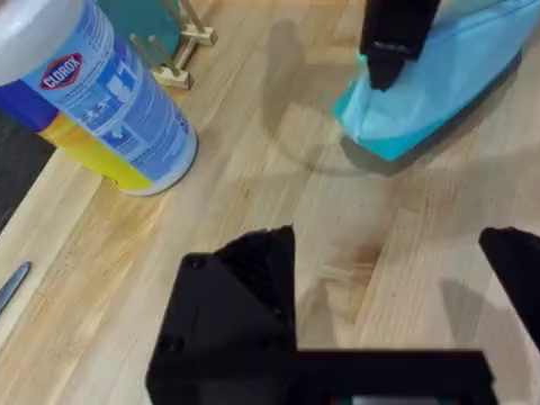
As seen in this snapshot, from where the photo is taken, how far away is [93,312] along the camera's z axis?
416 millimetres

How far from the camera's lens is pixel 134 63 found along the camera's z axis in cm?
35.1

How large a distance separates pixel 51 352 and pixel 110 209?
0.151 m

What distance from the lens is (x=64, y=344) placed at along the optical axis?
41.1 cm

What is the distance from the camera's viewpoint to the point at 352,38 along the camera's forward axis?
463 millimetres

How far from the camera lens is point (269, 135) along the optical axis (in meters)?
0.442

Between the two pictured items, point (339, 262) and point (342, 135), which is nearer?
point (339, 262)

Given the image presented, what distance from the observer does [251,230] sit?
0.403 metres

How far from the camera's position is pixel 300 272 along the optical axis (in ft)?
1.228

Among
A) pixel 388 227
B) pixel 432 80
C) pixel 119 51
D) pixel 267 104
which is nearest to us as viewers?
pixel 432 80

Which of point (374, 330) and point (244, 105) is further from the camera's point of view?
point (244, 105)

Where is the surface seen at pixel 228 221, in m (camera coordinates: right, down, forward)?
(-0.041, 0.019, 0.415)

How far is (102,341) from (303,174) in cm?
25.2

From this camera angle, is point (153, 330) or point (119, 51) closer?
point (119, 51)

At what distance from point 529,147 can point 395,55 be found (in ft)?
0.654

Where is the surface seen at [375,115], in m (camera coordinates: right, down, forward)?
(0.085, -0.070, 0.324)

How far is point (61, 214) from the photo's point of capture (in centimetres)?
47.5

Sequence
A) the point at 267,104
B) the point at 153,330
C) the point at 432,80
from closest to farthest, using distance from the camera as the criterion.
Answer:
1. the point at 432,80
2. the point at 153,330
3. the point at 267,104

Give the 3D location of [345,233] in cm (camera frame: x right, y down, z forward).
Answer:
(7.1, 2.9, 37.7)

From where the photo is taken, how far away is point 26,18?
26.6 cm

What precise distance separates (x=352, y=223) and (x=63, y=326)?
11.94 inches

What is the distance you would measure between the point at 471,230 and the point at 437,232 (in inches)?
1.15

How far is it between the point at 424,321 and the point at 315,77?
27.9cm
